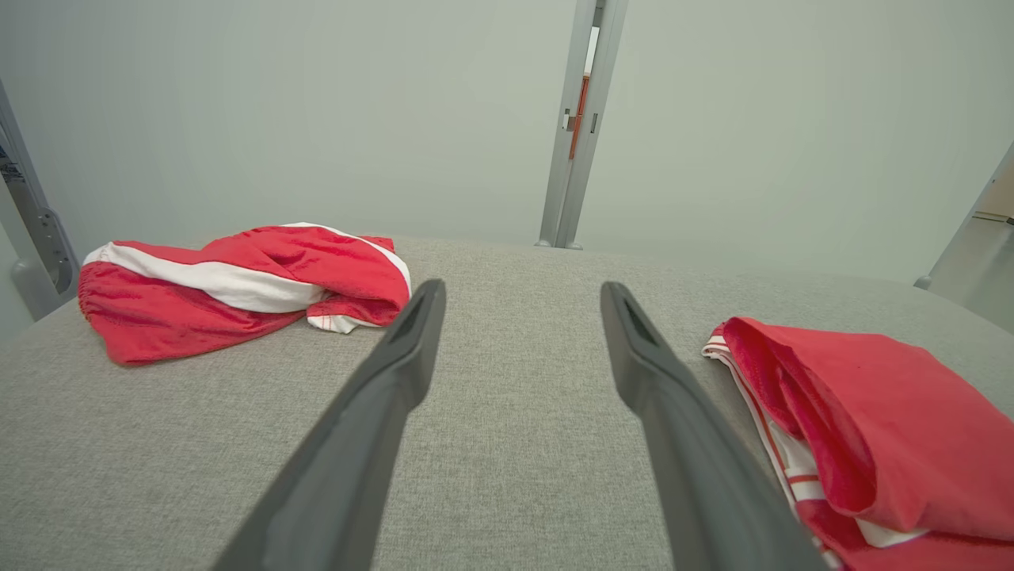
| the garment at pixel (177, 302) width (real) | 3 in |
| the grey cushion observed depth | 8 in |
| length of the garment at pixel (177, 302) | 9 in |
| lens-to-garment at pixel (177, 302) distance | 10 in |
